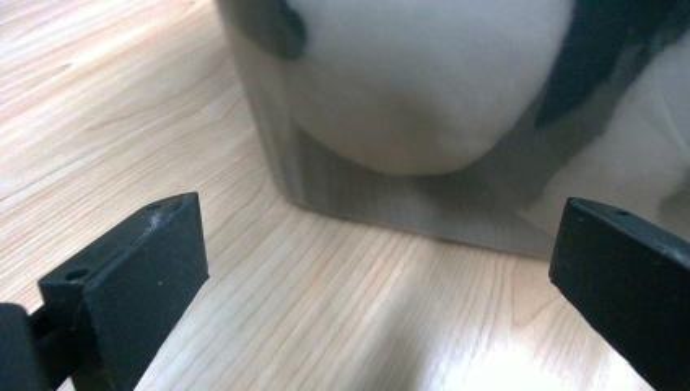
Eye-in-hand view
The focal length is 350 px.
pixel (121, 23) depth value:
24.3 centimeters
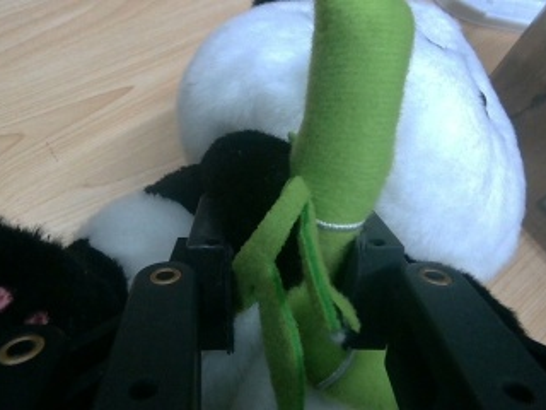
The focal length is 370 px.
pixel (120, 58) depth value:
24.4 centimeters
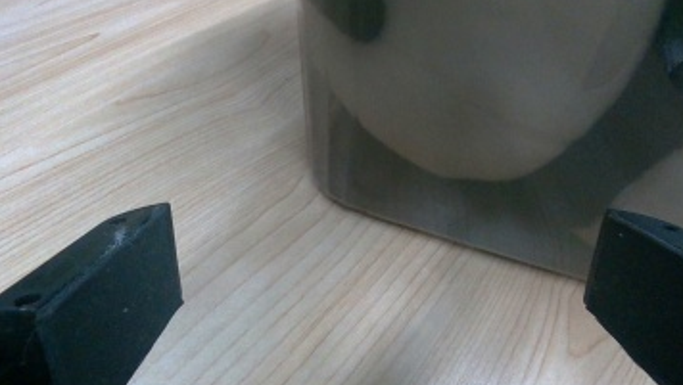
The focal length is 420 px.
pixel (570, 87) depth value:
11.4 centimeters
